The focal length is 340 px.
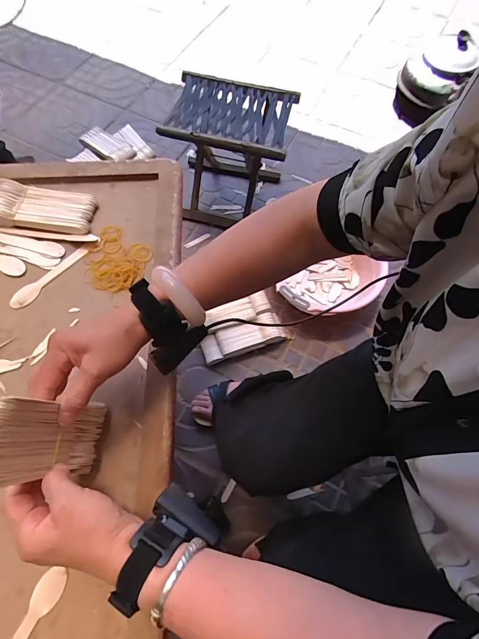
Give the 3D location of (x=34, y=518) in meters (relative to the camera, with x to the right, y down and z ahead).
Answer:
(-0.173, 0.168, 0.288)

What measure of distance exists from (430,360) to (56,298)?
1.544ft

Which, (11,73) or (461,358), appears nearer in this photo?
(461,358)

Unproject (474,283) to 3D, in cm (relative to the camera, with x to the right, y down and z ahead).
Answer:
(15.4, -2.3, 22.3)

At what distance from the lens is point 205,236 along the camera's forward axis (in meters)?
1.036

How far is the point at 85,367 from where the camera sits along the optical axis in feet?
1.070

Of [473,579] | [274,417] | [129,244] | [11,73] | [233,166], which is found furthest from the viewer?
[11,73]

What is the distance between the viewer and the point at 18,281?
501 mm

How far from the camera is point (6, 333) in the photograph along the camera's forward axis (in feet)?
1.530

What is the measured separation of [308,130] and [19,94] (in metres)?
1.111

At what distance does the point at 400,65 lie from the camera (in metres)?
1.178

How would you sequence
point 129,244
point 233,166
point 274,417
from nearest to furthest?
point 274,417, point 129,244, point 233,166

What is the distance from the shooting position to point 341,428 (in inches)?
15.17

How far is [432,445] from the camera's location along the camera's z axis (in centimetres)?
27.1

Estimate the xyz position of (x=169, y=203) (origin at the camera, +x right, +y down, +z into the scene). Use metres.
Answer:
(-0.110, -0.182, 0.537)

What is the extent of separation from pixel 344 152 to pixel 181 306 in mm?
1041

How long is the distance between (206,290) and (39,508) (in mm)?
247

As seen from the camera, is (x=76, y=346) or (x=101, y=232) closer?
(x=76, y=346)

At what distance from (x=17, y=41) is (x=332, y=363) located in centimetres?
184.4

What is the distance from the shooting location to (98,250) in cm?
51.9

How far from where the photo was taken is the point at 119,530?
278 millimetres

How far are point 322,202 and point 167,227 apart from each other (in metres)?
0.273
